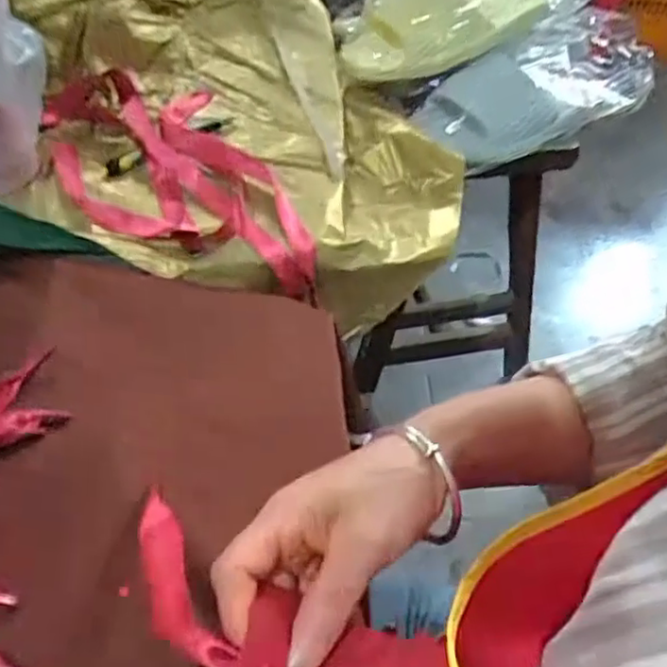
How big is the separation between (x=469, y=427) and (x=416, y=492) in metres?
0.05

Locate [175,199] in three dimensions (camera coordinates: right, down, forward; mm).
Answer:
(-128, -108, 531)

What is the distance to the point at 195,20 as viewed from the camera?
2.249 feet

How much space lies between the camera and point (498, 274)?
4.457 feet

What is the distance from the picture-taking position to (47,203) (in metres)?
0.52

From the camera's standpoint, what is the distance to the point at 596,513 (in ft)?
0.77

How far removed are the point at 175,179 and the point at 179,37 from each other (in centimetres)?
20.9

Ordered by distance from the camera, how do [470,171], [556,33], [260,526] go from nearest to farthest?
[260,526]
[470,171]
[556,33]

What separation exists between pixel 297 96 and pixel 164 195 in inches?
7.59

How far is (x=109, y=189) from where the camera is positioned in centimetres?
52.9

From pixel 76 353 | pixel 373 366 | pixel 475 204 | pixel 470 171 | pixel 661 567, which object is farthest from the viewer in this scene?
pixel 475 204

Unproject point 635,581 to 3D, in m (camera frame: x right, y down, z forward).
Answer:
(0.088, 0.072, 0.192)

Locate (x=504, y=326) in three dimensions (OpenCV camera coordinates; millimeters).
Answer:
(261, -11, 1002)

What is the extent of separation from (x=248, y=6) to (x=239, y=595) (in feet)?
2.26

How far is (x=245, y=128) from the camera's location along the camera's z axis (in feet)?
1.95

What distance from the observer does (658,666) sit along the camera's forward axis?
17.7cm

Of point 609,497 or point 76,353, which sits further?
point 76,353

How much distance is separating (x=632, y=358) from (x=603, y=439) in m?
0.05

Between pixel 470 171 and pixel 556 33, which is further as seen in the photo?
pixel 556 33

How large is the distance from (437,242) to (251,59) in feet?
0.90

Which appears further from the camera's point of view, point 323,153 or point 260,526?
point 323,153

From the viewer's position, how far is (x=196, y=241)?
49.6cm

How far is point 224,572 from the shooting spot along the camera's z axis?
25.8 cm
